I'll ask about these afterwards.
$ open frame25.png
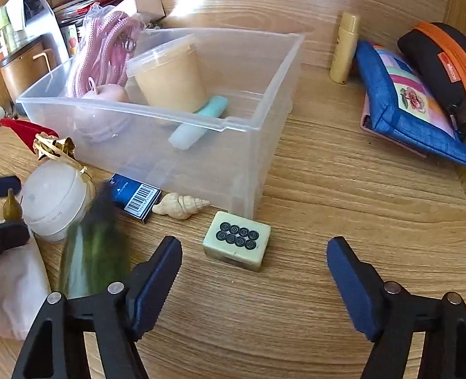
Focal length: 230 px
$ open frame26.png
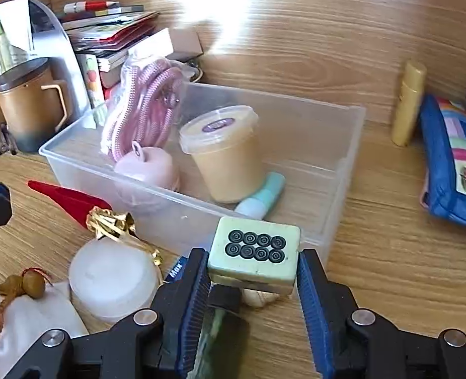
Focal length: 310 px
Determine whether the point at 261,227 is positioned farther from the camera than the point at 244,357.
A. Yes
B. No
B
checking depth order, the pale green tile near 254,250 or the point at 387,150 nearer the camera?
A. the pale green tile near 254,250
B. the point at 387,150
A
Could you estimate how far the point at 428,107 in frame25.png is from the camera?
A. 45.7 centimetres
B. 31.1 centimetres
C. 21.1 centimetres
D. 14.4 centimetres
D
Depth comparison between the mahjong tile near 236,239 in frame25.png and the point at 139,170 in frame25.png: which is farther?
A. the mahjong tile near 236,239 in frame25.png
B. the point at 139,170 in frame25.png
B
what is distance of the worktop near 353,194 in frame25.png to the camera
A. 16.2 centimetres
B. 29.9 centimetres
A
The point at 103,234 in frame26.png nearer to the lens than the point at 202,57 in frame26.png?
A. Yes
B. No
A
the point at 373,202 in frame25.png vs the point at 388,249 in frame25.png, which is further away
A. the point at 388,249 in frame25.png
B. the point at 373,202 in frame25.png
B
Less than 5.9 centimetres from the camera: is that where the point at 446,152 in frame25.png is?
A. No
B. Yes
A
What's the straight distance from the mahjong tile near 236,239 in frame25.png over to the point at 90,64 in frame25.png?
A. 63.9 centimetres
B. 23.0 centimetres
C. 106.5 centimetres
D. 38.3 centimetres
B
